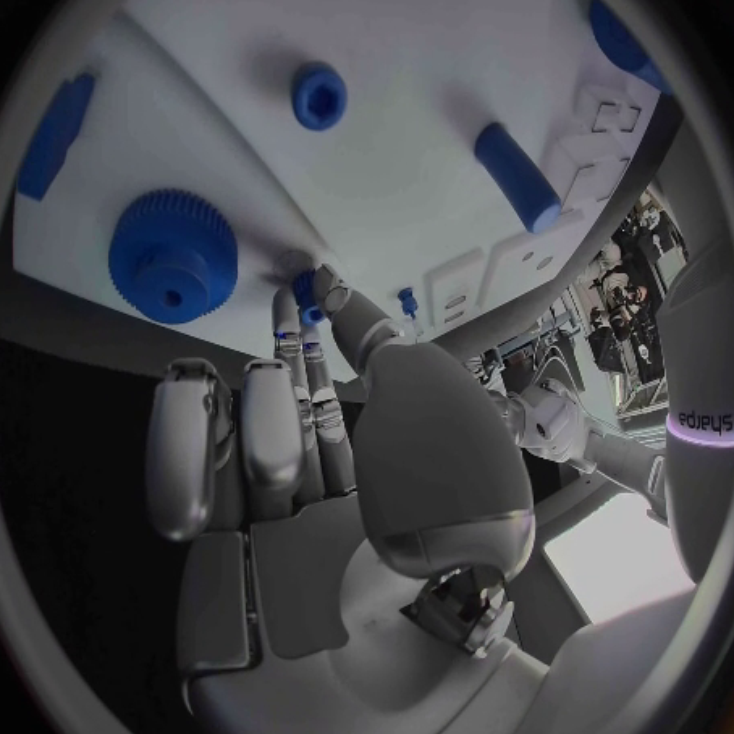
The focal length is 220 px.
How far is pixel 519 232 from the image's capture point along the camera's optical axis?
14.7 cm

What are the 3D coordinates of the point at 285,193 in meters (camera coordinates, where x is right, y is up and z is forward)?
(-0.034, 0.059, 0.076)

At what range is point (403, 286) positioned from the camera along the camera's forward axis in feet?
0.562

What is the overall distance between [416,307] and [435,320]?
0.234 ft

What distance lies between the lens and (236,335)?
0.143m

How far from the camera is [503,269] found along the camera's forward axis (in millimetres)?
178

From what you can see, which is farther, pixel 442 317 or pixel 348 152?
pixel 442 317

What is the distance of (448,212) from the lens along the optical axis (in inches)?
4.22

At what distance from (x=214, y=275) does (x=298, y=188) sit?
48 mm

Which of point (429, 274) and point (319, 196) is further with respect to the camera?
point (429, 274)

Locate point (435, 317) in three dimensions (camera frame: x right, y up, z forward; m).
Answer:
(0.075, 0.043, 0.228)

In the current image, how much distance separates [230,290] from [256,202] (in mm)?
37

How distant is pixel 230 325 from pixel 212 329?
0.013 m

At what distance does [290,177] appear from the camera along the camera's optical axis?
6.5cm

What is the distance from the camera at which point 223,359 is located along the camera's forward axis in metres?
0.167

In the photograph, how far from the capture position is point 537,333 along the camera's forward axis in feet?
3.511

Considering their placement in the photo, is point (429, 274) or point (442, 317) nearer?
point (429, 274)

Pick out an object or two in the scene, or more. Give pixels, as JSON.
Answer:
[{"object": "blue gear", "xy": [173, 251]}]
